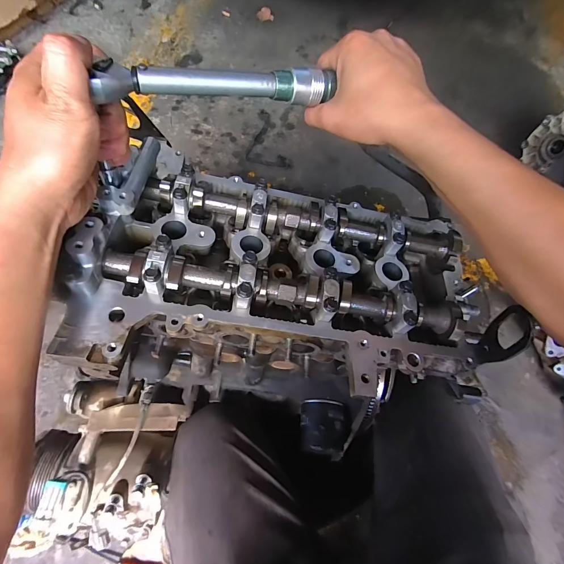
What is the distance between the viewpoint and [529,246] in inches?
8.78

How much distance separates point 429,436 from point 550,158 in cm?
89.7

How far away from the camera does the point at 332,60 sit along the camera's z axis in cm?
27.6

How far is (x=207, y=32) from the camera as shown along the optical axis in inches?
48.74

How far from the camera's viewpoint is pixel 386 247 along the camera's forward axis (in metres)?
0.362

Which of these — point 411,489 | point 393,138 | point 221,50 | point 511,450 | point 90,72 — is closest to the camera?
point 90,72

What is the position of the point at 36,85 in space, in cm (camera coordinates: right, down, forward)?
(-15.2, -12.2, 19.5)

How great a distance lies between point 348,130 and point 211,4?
1504 mm

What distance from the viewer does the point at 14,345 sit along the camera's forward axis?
200 mm

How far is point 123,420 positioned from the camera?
45.9cm

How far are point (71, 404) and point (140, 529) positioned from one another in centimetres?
19.4

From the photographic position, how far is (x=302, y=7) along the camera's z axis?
54.63 inches

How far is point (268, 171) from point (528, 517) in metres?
1.083

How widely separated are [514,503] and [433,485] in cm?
45.8

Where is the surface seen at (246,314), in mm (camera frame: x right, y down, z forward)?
(-33, 30, 291)

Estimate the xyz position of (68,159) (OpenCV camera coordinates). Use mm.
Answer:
(-136, -78, 202)

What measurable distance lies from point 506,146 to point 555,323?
1.269m

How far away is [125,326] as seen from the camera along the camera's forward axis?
0.265m

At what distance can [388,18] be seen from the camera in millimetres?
1359

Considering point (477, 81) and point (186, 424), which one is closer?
point (186, 424)

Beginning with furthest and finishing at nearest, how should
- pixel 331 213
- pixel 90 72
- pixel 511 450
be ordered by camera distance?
1. pixel 511 450
2. pixel 331 213
3. pixel 90 72

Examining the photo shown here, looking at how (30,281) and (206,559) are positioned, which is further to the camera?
(206,559)

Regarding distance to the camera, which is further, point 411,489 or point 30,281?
point 411,489
